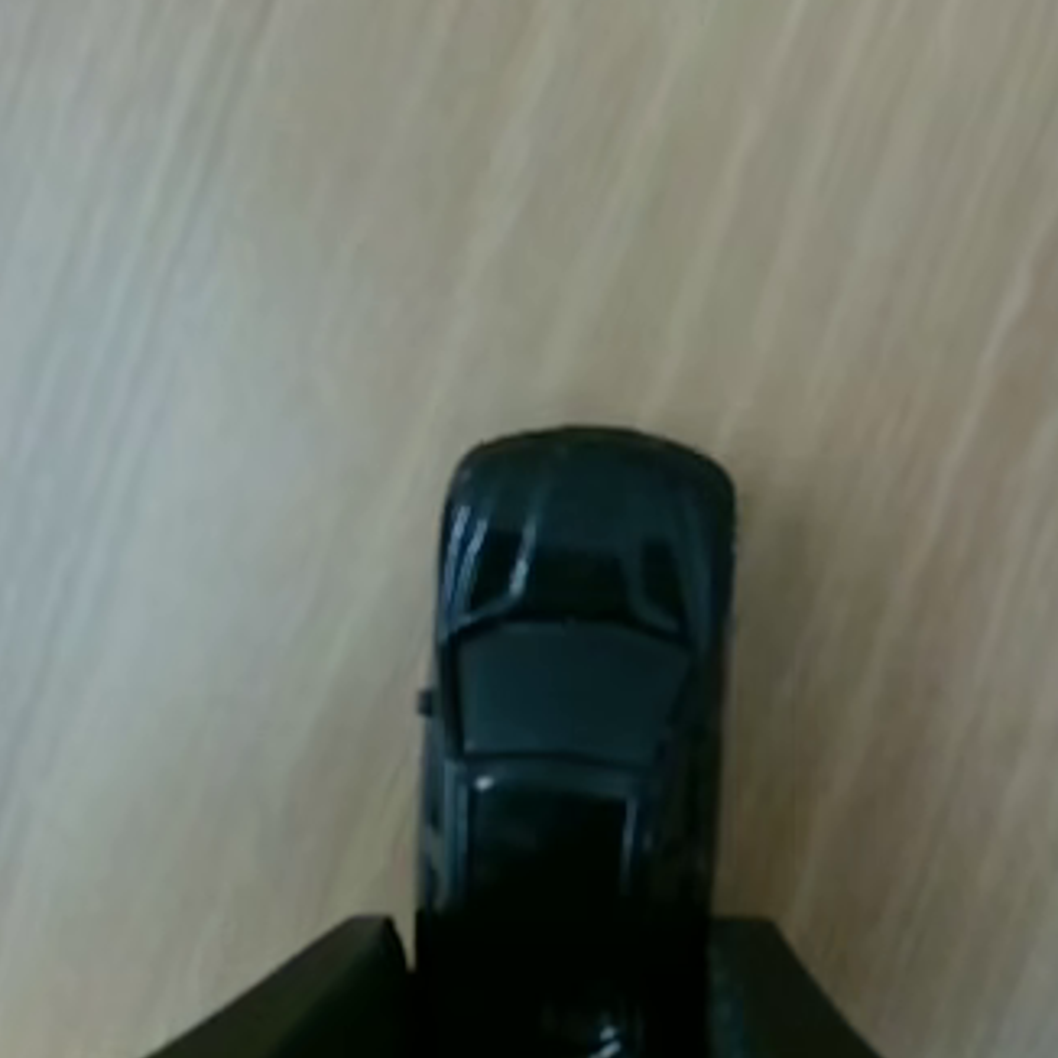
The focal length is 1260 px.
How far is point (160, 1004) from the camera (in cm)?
13.6
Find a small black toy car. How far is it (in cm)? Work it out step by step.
Location: (585, 543)
Edges: (424, 792), (715, 810)
Span in pixels = √((715 - 424)² + (810 - 792)²) = 292 px
Actual span ≈ 2.6 cm
Depth = focal length · actual span / span in pixels = 1260 · 2.6 / 292 = 11.2 cm
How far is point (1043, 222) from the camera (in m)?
0.13
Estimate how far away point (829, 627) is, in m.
0.13
